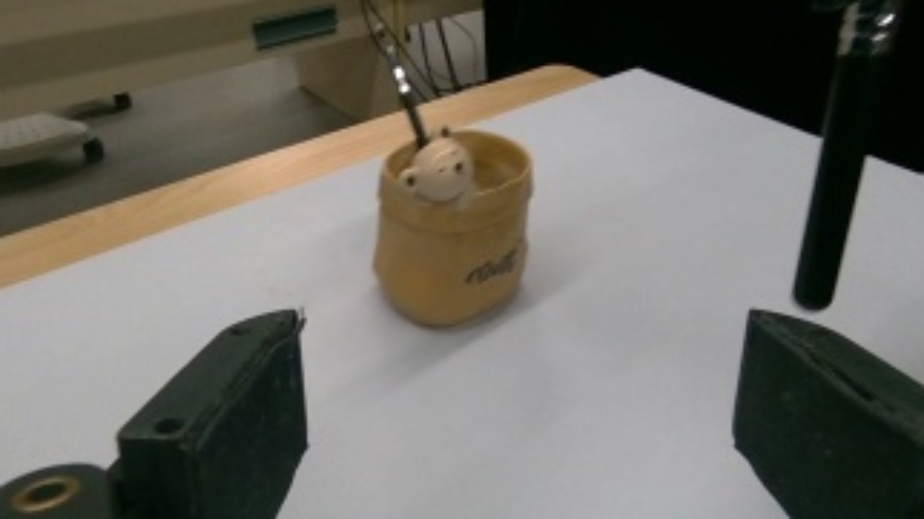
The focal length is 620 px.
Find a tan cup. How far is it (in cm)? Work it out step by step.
Location: (454, 230)
Edge pixels: (379, 223), (522, 231)
Apparent size = sqrt((522 - 379)^2 + (231 - 223)^2) = 143 px
Actual size: about 7.3 cm
Distance from the camera = focal length * actual size / apparent size = 620 * 7.3 / 143 = 31.7 cm
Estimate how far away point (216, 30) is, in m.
1.352
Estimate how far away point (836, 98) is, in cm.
16.7
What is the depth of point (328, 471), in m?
0.264
